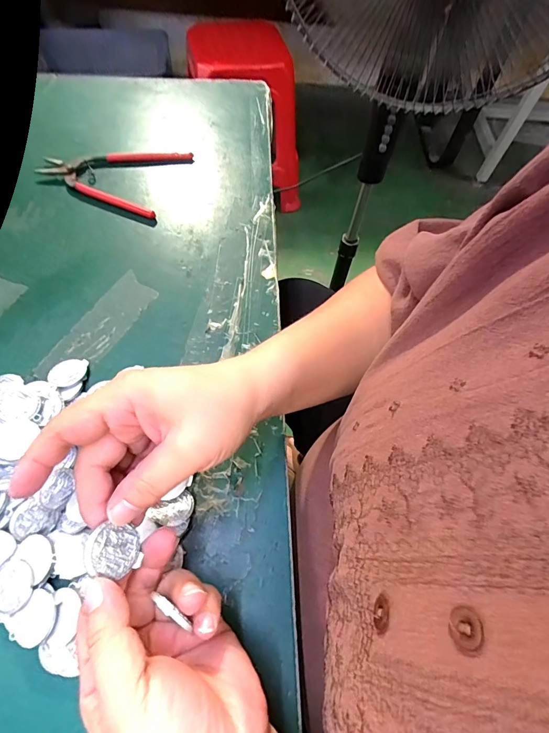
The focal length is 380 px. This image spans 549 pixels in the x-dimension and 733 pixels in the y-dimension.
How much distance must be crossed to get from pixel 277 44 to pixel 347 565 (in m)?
1.269

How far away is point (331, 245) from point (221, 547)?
138.2 cm

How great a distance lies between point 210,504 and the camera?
274 millimetres

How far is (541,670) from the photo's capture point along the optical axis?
114 mm

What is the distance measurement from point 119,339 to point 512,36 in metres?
0.480

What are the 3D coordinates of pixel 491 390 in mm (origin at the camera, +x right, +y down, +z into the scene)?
(91, 10, 159)

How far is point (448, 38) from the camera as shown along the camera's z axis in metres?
0.393

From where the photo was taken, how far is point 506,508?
14.1 centimetres

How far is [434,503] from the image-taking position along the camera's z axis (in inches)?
6.38

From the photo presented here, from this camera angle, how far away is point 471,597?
137 mm

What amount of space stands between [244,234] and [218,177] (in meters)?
0.092

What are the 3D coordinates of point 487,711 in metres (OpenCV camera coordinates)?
(0.067, 0.108, 0.118)

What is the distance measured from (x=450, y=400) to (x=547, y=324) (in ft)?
0.158

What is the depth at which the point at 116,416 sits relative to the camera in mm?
191

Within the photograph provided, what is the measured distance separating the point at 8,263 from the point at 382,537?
15.83 inches

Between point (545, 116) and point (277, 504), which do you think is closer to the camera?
point (277, 504)

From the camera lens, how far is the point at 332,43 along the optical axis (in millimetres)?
518

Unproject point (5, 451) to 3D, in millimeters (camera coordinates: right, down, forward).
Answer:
(-182, 57, 256)

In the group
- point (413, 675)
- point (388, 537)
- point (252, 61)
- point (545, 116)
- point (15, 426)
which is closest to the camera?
point (413, 675)

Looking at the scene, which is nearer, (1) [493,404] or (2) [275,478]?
(1) [493,404]

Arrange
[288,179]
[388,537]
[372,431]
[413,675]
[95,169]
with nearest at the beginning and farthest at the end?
[413,675]
[388,537]
[372,431]
[95,169]
[288,179]

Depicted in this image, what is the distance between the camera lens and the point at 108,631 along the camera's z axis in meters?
0.167

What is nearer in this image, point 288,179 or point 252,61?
point 252,61
